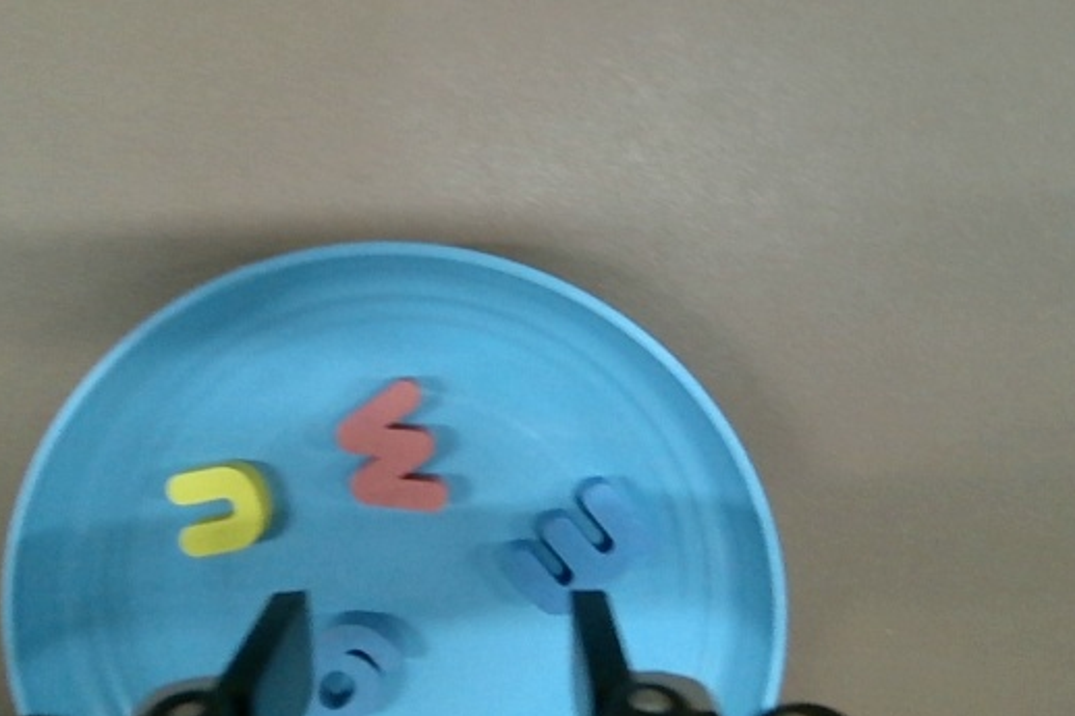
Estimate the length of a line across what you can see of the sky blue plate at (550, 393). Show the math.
Actual span ≈ 18.9 cm
Edge pixels: (11, 535), (775, 535)
Apparent span = 775 - 11 = 764 px
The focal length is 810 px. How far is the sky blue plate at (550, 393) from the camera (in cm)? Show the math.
Distance from the camera = focal length × actual span / apparent span = 810 × 18.9 / 764 = 20.0 cm
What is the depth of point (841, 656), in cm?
22.7
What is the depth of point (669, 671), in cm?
21.8
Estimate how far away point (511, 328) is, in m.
0.207
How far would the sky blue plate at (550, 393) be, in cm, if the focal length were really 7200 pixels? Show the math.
Distance from the camera = focal length × actual span / apparent span = 7200 × 18.9 / 764 = 178.1 cm
